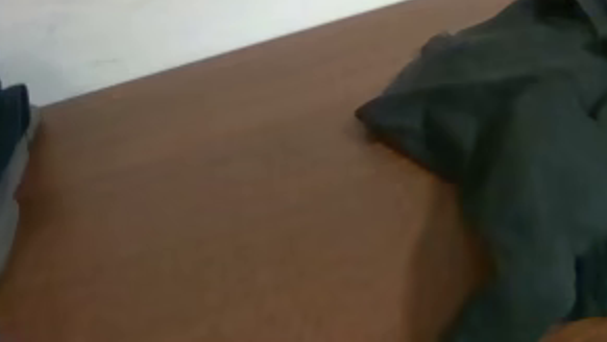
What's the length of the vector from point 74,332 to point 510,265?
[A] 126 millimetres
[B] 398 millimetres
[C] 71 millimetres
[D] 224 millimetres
D

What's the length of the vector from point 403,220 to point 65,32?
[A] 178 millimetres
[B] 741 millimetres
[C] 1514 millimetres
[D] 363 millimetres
D

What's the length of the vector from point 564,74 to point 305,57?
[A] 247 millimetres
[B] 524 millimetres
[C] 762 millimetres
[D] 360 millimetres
A

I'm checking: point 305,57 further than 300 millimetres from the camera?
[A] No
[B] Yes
B

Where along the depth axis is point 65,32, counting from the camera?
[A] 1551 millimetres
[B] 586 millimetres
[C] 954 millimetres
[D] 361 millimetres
B

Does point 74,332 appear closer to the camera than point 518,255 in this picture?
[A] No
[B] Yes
A

